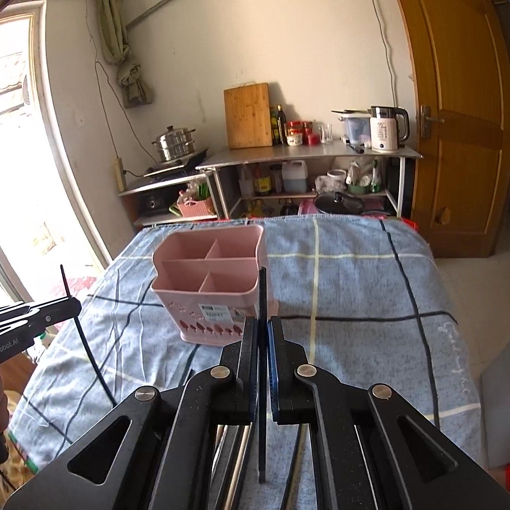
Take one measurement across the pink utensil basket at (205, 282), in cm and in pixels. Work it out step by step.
Actual size ≈ 17.0 cm
Edges: (206, 228), (215, 345)
Size in pixels = √((215 − 206)² + (345 − 228)²) = 117 px
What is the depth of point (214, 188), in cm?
131.1
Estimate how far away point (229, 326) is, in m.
0.31
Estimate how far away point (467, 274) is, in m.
1.15
